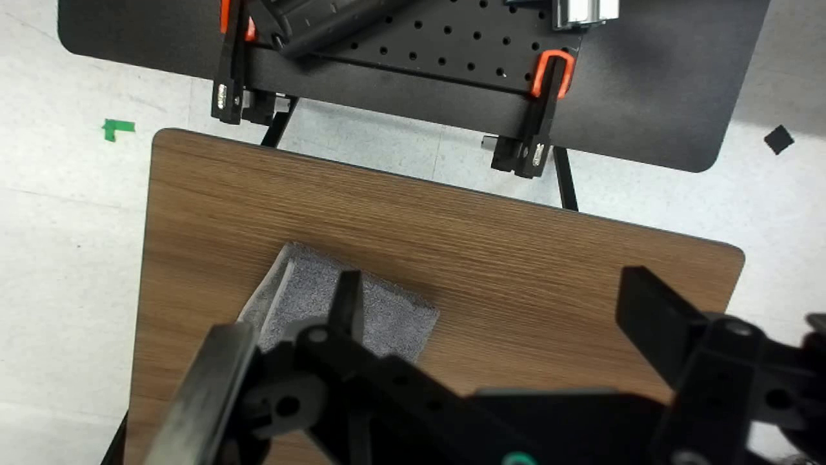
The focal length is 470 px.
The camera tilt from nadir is 14°.
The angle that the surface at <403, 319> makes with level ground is 6°.
